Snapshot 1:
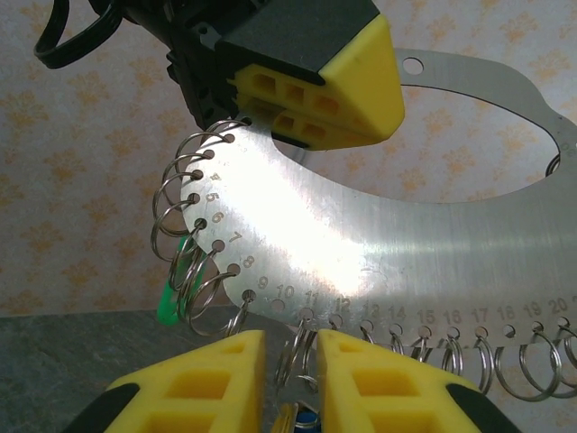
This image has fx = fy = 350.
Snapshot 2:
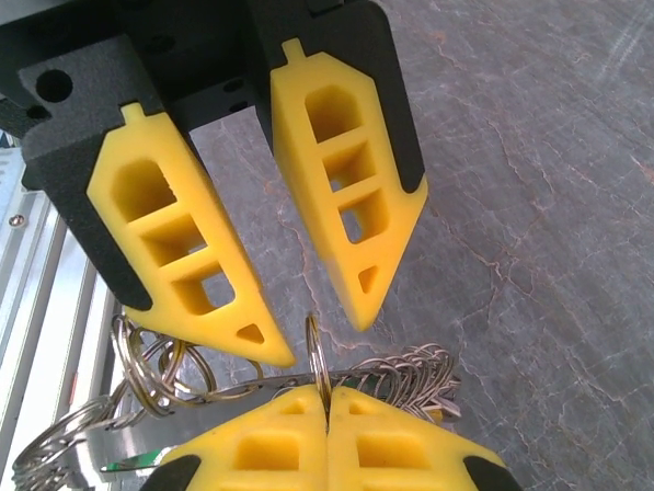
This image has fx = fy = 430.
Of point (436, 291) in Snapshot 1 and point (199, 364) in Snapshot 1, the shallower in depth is point (199, 364) in Snapshot 1.
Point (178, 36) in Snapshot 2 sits 94 mm from the camera.
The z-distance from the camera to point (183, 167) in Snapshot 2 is 85 mm.
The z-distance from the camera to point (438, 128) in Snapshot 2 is 369 mm.
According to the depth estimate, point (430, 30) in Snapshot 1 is 611 mm from the camera.
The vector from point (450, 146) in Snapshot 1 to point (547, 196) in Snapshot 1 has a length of 576 mm.
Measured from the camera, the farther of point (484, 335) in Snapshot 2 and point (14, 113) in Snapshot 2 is point (484, 335) in Snapshot 2.
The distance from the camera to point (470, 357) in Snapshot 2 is 261 mm.
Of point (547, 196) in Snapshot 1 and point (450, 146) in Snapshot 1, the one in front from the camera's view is point (547, 196) in Snapshot 1.
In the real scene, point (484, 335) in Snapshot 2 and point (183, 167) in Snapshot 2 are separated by 235 mm, point to point.
